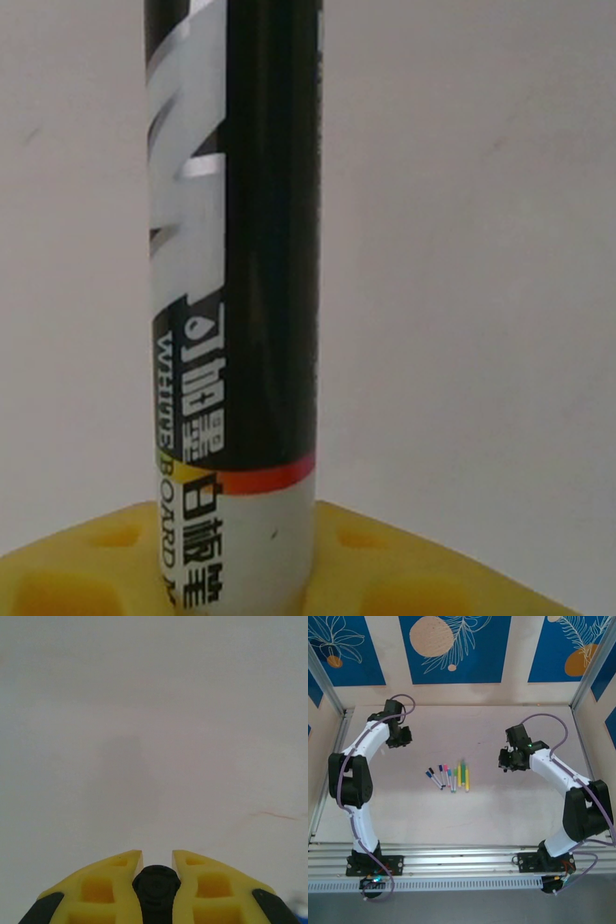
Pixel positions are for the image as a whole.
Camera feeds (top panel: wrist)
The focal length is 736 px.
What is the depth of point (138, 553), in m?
0.077
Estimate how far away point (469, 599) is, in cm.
6.8
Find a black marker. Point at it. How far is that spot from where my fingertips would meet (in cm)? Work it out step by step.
Where the fingertips would meet: at (241, 540), depth ≈ 9.4 cm
Black marker: at (232, 204), depth ≈ 6.3 cm
Ahead = object depth - fingertip depth = 6.3 - 9.4 = -3.1 cm
Right of the fingertips ≈ -0.1 cm
Down from the fingertips ≈ -4.0 cm
Distance = √(ahead² + right² + down²) = √((-3.1)² + (-0.1)² + (-4.0)²) = 5.1 cm
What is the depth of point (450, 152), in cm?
17.7
